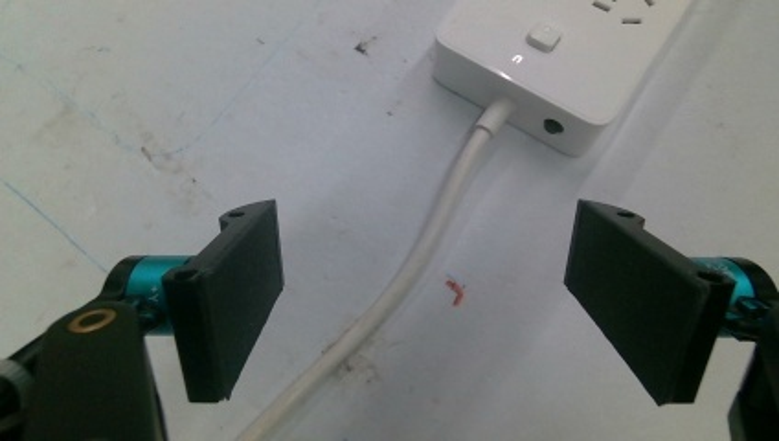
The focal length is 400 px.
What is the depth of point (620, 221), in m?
0.091
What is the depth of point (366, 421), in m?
0.162
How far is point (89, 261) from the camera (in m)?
0.194
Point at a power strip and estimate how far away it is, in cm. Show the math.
Location: (561, 56)
Edge pixels: (436, 78), (643, 78)
Size in pixels = 643 − 436 = 207 px
Actual size ≈ 8.9 cm
Distance from the camera = focal length × actual size / size in pixels = 400 × 8.9 / 207 = 17.2 cm
